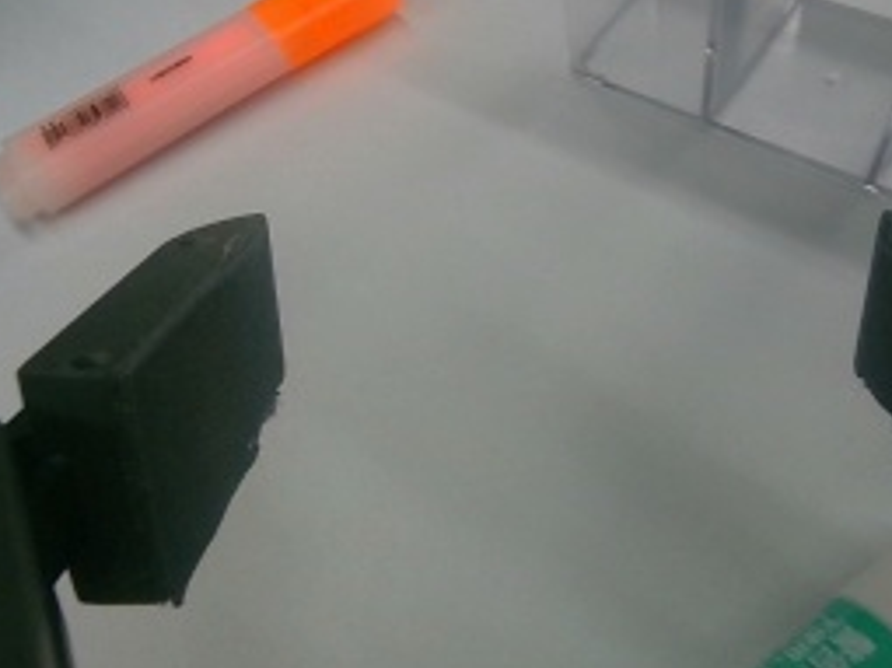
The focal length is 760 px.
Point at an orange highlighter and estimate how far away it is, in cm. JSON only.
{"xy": [61, 159], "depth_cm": 19.5}
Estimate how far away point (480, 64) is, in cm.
21.5
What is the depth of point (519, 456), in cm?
14.9
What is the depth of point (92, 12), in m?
0.25
